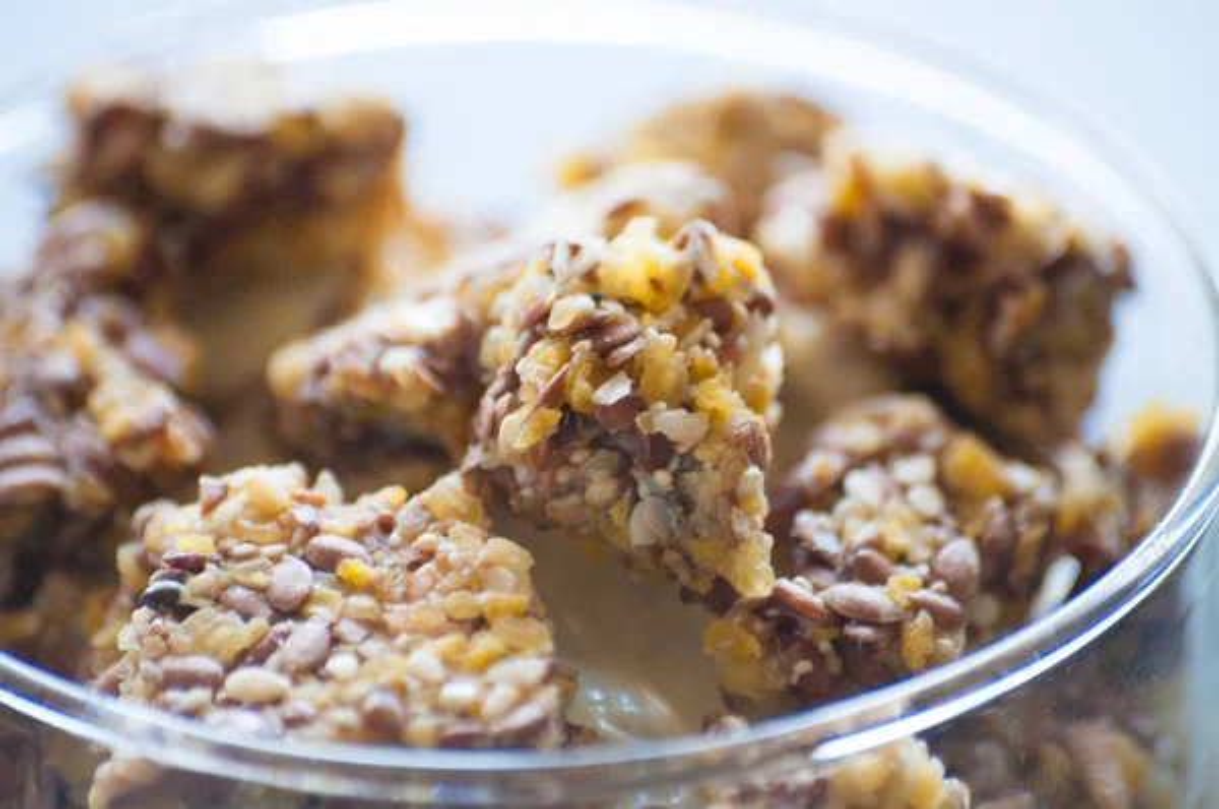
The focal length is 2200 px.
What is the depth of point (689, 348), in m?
0.12
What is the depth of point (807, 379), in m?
0.15
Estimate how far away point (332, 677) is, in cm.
11.0
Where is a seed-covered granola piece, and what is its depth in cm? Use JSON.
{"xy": [933, 545], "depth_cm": 12.6}
